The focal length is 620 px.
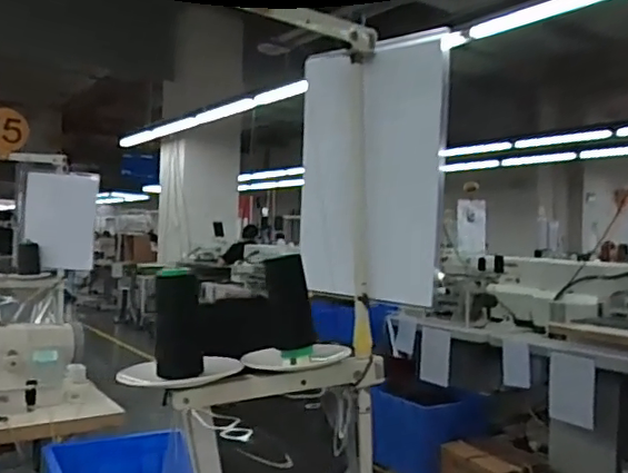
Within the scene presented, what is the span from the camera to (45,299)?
198.2 cm

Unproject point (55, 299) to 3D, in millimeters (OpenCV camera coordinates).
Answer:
(-821, 201, 1977)

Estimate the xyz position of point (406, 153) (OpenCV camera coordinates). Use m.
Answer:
(0.110, -0.099, 0.744)

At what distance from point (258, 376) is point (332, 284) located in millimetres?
182

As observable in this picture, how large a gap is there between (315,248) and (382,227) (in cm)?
12.2

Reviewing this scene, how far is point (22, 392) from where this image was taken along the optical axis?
1.604 meters

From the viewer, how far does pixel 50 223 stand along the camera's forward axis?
2.076 meters

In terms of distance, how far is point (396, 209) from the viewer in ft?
2.459

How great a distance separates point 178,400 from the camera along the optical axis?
0.625m

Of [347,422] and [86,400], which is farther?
[86,400]

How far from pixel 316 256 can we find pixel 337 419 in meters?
0.214

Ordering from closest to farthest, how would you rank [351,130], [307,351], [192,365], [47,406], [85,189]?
[192,365]
[307,351]
[351,130]
[47,406]
[85,189]

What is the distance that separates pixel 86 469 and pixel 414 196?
3.937 feet

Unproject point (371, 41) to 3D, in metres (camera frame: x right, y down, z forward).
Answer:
(0.072, -0.243, 0.779)

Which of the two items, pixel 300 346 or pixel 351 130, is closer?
pixel 300 346

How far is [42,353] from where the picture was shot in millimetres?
1625

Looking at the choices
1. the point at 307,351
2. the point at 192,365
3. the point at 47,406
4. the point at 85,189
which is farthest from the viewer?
the point at 85,189

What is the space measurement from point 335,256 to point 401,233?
11.0cm

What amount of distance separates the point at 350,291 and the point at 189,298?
0.229m

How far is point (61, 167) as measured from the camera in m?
2.044

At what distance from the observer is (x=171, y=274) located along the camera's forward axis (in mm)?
628

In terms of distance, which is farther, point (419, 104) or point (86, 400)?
point (86, 400)

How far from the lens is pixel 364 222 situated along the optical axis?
778 millimetres
